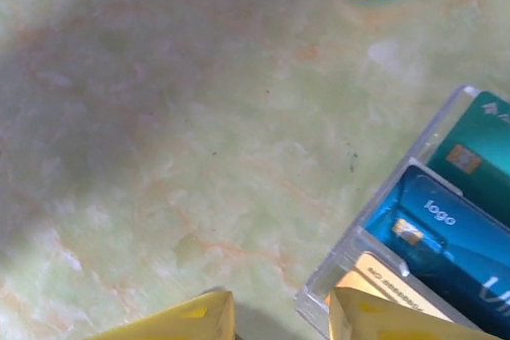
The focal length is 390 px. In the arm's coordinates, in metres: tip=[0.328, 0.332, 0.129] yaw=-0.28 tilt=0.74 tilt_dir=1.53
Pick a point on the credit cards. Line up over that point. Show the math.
Credit cards: pixel (473, 254)
Spot straight below the gripper: (330, 286)
Error right in the picture: about 0.058 m
Error up in the picture: about 0.012 m
Picture right, in the arm's axes = (cos(yaw), sin(yaw)) = (cos(-0.28), sin(-0.28)) = (0.961, -0.276)
Picture up, in the arm's axes = (-sin(yaw), cos(yaw)) = (0.276, 0.961)
Move = error right * picture right + error up * picture up = 0.058 * (0.961, -0.276) + 0.012 * (0.276, 0.961) = (0.059, -0.004) m
Target = tip + move = (0.328, 0.332) + (0.059, -0.004) = (0.387, 0.328) m
Length of the move = sqrt(0.059^2 + (-0.004)^2) = 0.059 m
Already lined up (within 0.02 m)? 0.059 >= 0.02, so no
